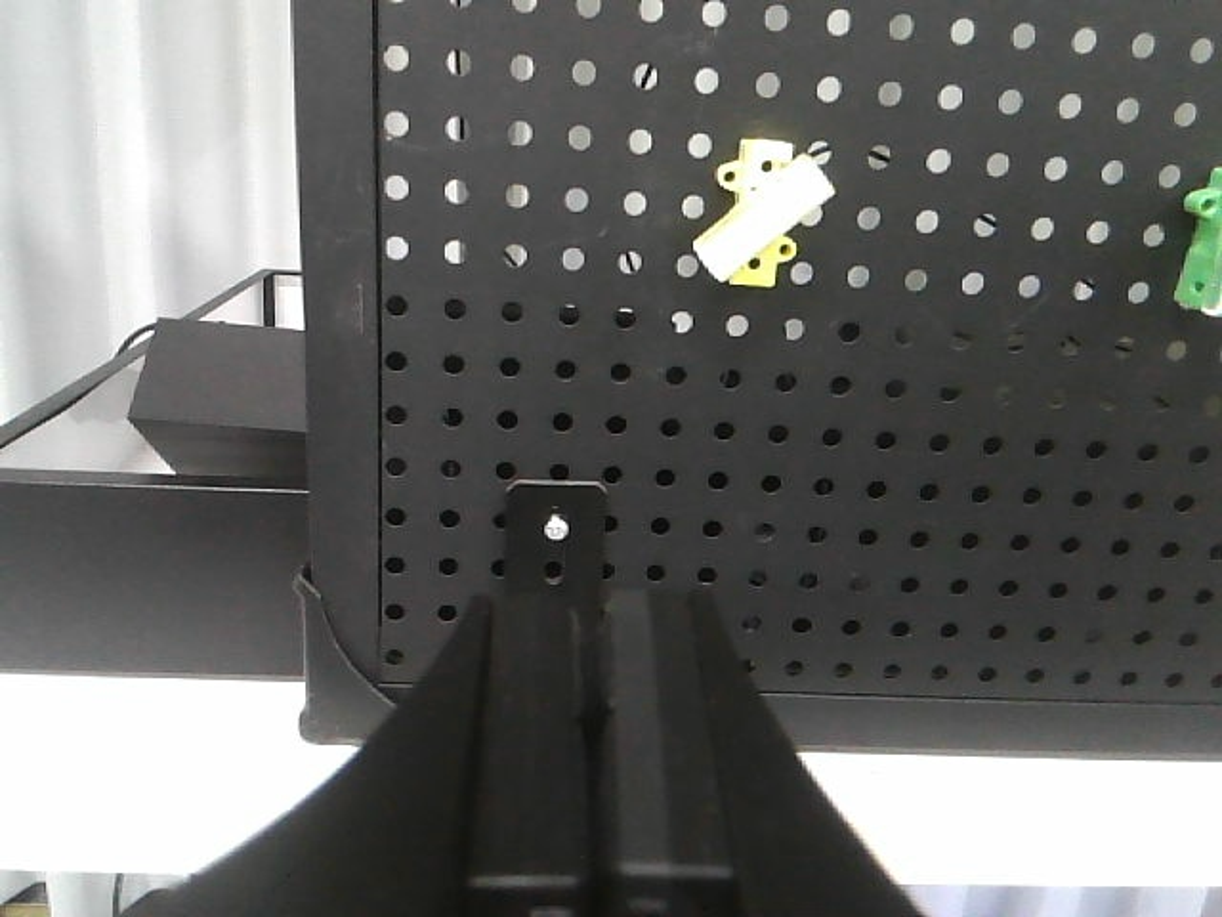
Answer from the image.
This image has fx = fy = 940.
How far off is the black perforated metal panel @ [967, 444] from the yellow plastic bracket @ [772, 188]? 10.1 cm
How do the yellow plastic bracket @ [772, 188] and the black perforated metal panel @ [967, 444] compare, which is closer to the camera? The yellow plastic bracket
